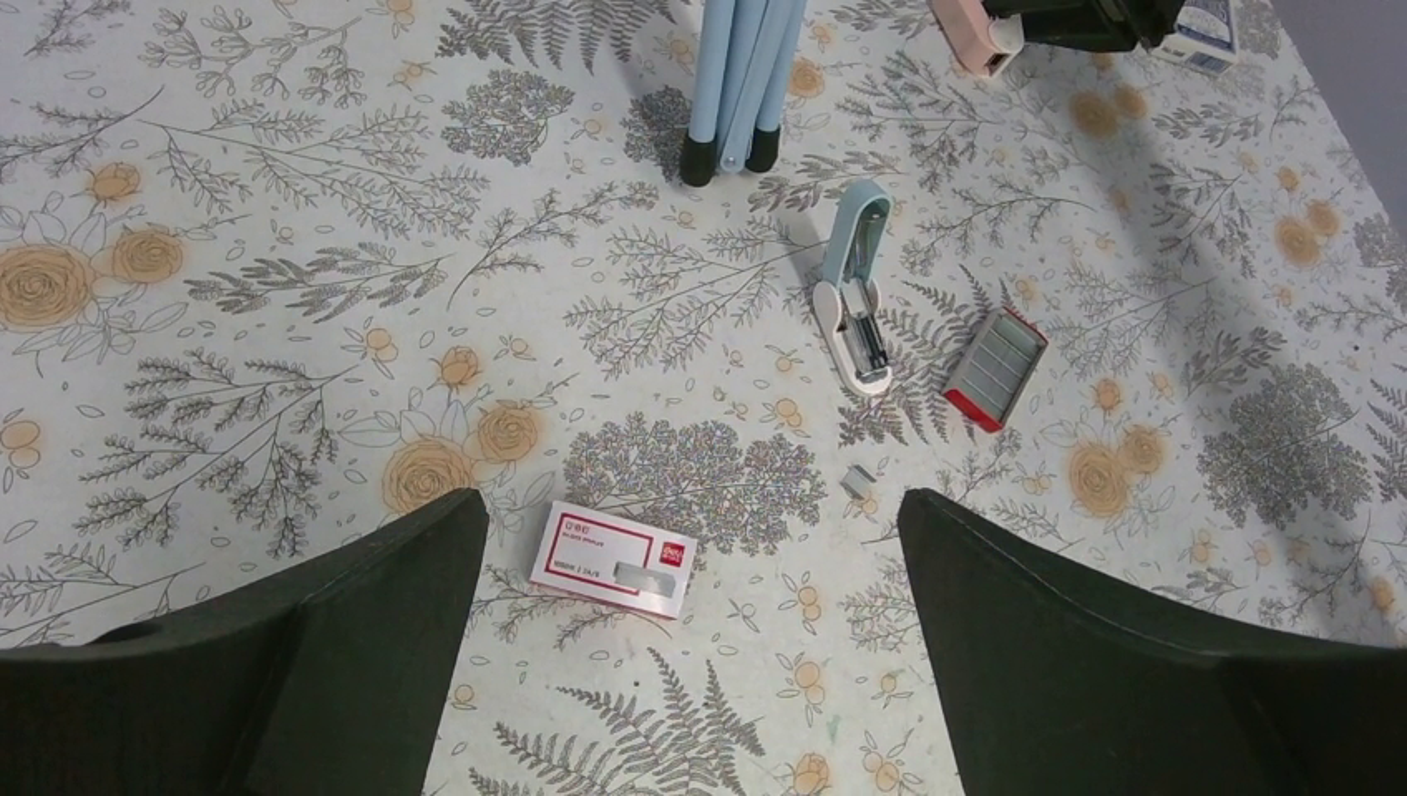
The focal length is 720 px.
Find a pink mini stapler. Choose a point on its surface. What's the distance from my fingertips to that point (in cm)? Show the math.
Where the fingertips would meet: at (696, 495), depth ≈ 14.9 cm
Pink mini stapler: at (984, 37), depth ≈ 47.1 cm
Forward = object depth - fingertip depth = 47.1 - 14.9 = 32.2 cm
Right of the fingertips ≈ 18.7 cm
Down from the fingertips ≈ -26.4 cm
Distance = √(forward² + right² + down²) = √(32.2² + 18.7² + (-26.4)²) = 45.6 cm
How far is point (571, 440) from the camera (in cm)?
34.2
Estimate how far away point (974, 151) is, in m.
0.460
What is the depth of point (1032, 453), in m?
0.408
